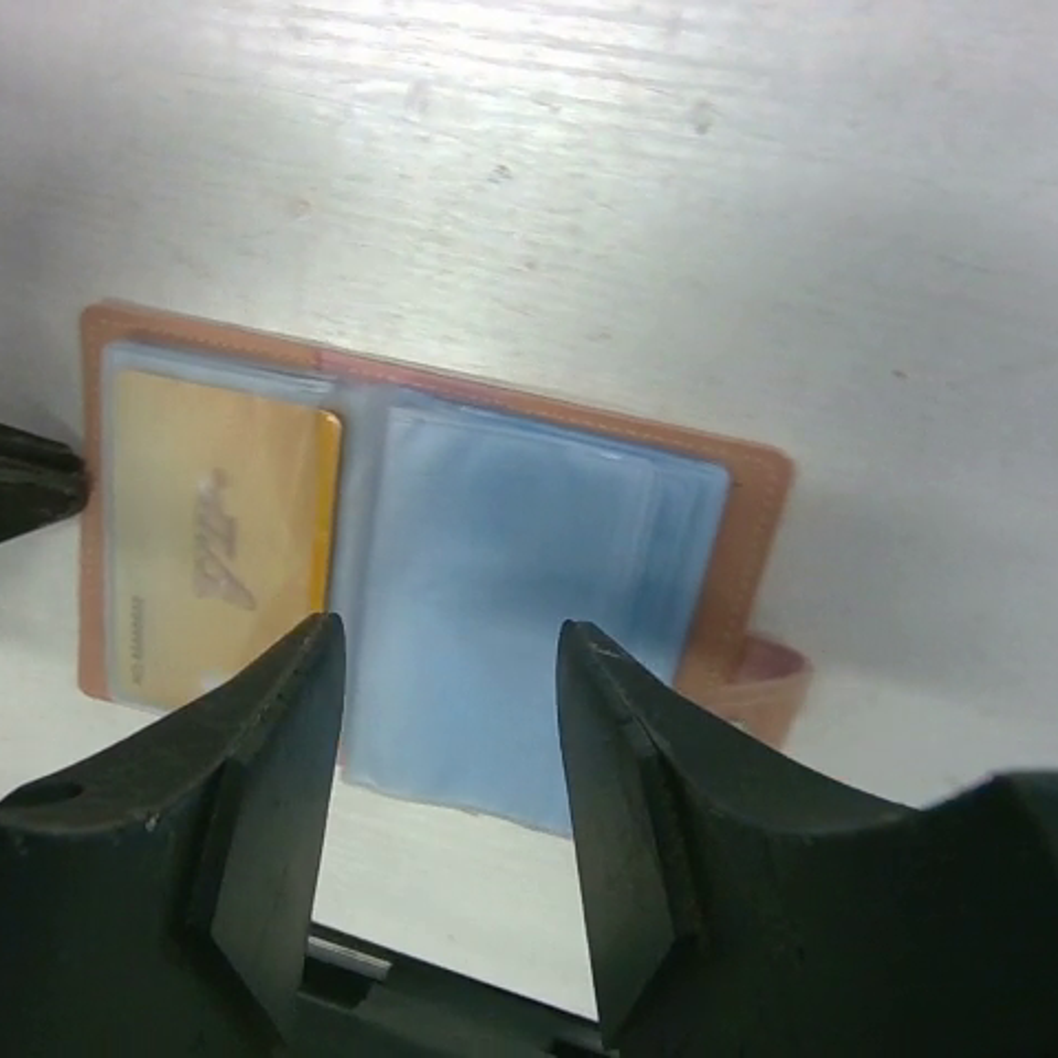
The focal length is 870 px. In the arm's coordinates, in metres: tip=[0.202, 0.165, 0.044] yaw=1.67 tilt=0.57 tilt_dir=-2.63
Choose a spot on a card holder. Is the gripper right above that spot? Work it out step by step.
Card holder: pixel (481, 516)
Going straight down, the gripper lands at: (503, 538)
Gap right in the picture ≈ -0.006 m
Gap up in the picture ≈ 0.005 m
Picture right, in the arm's axes = (cos(yaw), sin(yaw)) = (cos(1.67), sin(1.67)) = (-0.099, 0.995)
Picture up, in the arm's axes = (-sin(yaw), cos(yaw)) = (-0.995, -0.099)
Move = gap right × picture right + gap up × picture up = -0.006 × (-0.099, 0.995) + 0.005 × (-0.995, -0.099) = (-0.004, -0.006) m
Goal = tip + move = (0.202, 0.165) + (-0.004, -0.006) = (0.198, 0.159) m
Distance to move = √((-0.004)² + (-0.006)²) = 0.007 m
Lined up (within 0.02 m)? 0.007 < 0.02, so yes
